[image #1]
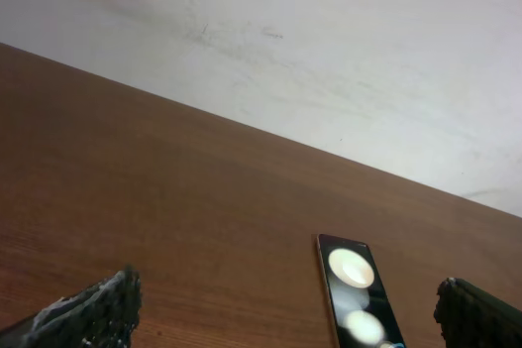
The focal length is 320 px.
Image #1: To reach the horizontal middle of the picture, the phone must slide left.
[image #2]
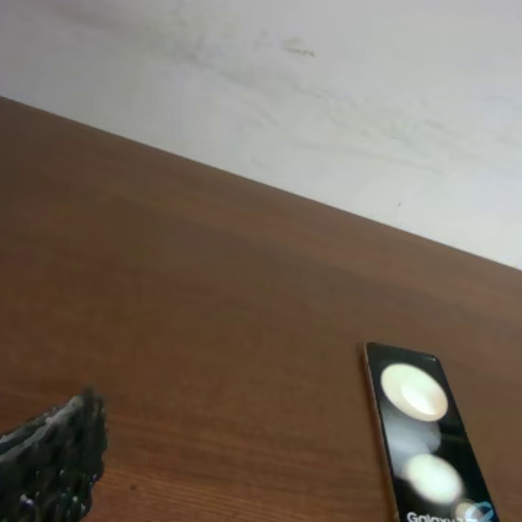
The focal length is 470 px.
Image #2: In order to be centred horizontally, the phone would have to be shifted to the left.
